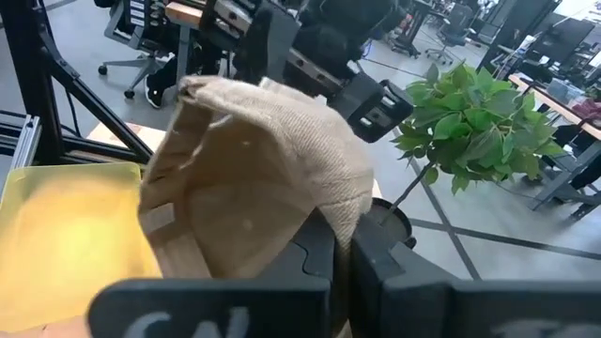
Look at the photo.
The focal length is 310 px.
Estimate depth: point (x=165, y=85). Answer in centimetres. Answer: roughly 222.0 cm
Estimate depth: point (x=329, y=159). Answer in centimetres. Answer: roughly 9.5 cm
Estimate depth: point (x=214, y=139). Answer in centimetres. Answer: roughly 13.5 cm
